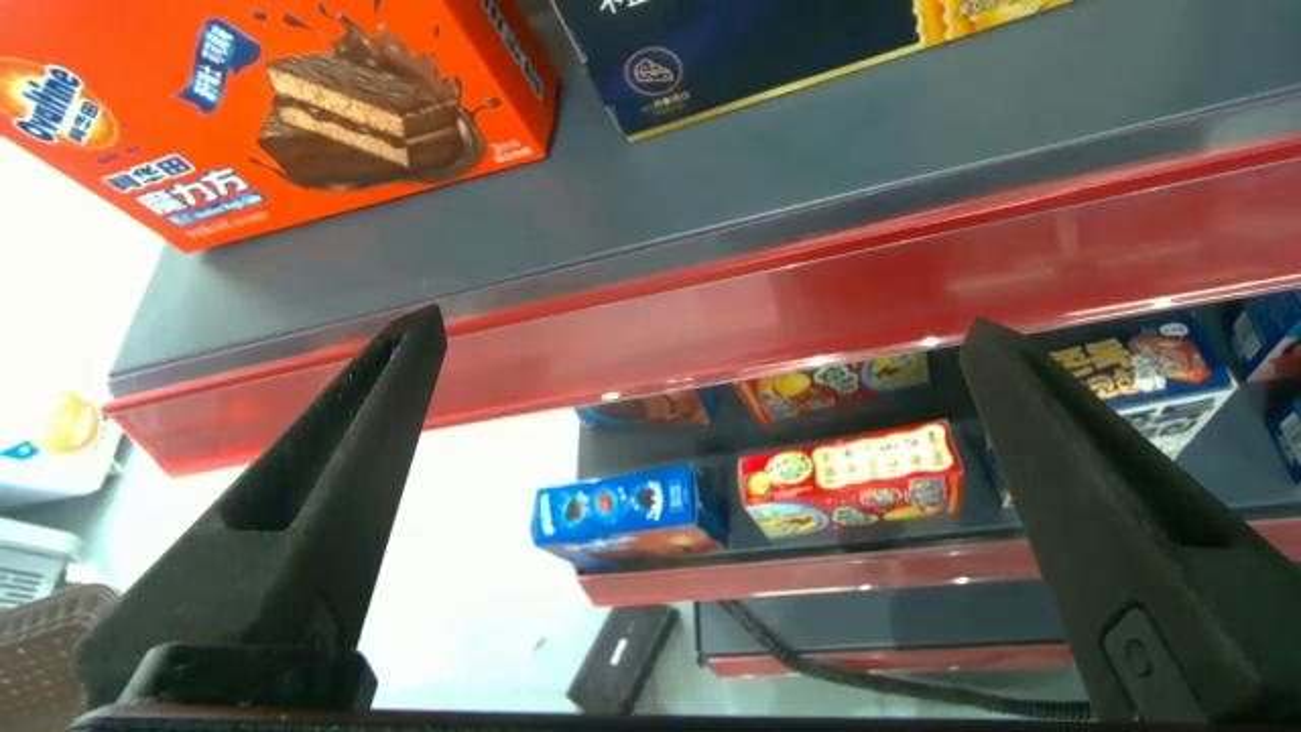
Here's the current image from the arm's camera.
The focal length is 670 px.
How long is the cracker box at pixel (879, 476) from one end to the other? Use a full sentence.
Answer: Based on the photo, the length of the cracker box at pixel (879, 476) is estimated at 14.9 cm.
Estimate the distance from the camera to the orange box at pixel (251, 114). Use a full sentence.
Answer: Measured from the camera, the orange box at pixel (251, 114) is 20.8 cm away.
If you measured straight from the orange box at pixel (251, 114) to the cracker box at pixel (879, 476) with a ruler, what would you get? Use a full sentence.
Answer: The straight-line distance between the orange box at pixel (251, 114) and the cracker box at pixel (879, 476) is 40.6 cm.
